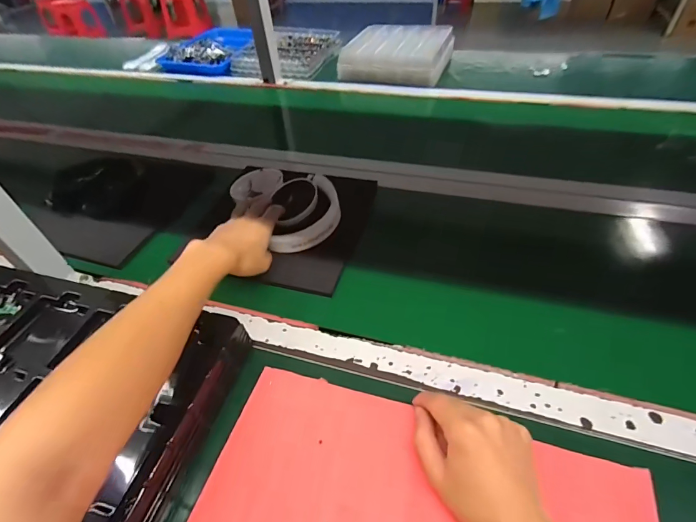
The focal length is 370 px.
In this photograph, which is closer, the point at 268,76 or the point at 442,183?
the point at 442,183

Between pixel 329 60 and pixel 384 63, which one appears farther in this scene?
pixel 329 60

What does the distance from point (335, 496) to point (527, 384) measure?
22.4 centimetres

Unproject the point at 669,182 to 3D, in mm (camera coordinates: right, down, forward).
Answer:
(599, -147, 693)

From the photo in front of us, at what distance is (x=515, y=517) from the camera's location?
27.6 cm

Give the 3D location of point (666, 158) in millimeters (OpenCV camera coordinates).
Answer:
(593, -190, 693)

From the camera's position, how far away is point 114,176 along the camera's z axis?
0.668 metres

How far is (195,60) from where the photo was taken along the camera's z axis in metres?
1.106

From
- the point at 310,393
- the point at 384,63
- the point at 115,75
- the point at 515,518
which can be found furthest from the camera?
the point at 115,75

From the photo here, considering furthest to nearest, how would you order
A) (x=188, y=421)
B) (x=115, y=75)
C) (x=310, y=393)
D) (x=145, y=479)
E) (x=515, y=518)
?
(x=115, y=75), (x=310, y=393), (x=188, y=421), (x=145, y=479), (x=515, y=518)

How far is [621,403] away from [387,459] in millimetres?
241

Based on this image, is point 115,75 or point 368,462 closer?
point 368,462

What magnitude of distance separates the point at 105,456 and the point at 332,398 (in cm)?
20.4

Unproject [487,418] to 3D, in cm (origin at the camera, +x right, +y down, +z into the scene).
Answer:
(11.4, 12.8, 30.3)

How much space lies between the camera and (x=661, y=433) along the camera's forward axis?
0.349 m

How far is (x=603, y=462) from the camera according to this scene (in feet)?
1.115

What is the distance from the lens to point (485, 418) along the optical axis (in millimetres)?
302

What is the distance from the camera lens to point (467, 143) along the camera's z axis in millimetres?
873

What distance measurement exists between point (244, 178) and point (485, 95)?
0.622 m

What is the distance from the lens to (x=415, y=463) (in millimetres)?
339

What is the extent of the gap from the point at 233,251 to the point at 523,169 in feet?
2.306

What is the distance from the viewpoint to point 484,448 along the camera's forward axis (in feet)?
0.950

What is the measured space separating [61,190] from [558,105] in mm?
1011
